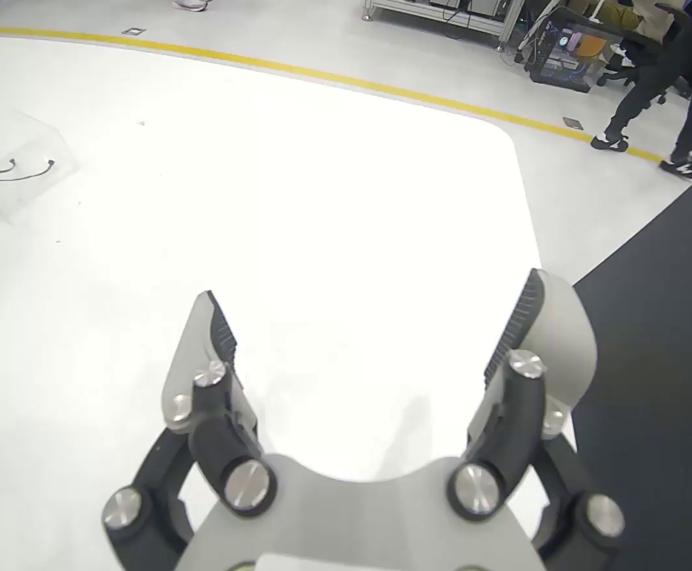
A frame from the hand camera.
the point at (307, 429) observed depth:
20.9 centimetres
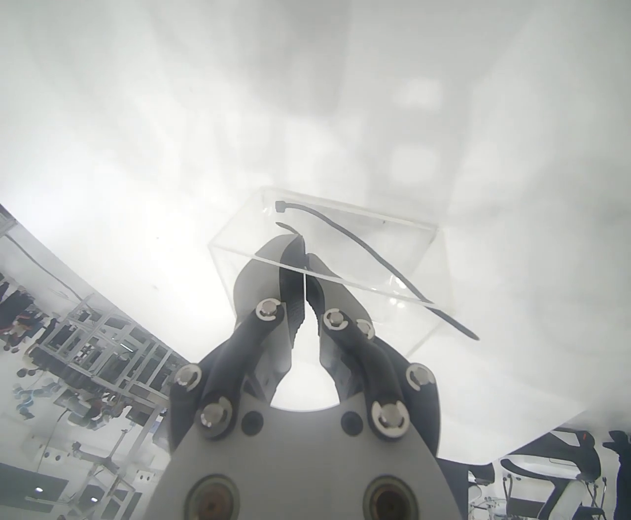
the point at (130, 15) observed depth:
8.0 centimetres
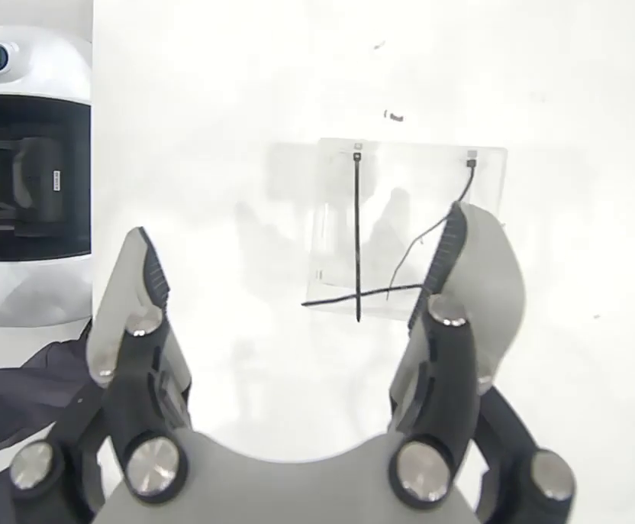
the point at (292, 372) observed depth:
25.4 centimetres
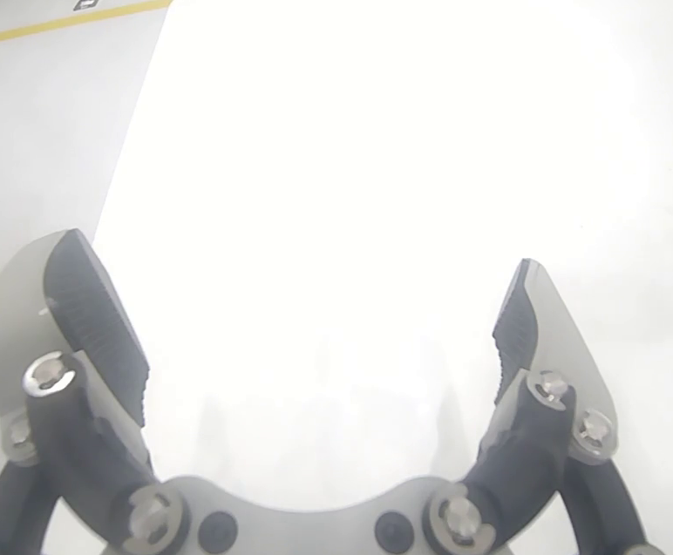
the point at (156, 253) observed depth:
26.8 centimetres
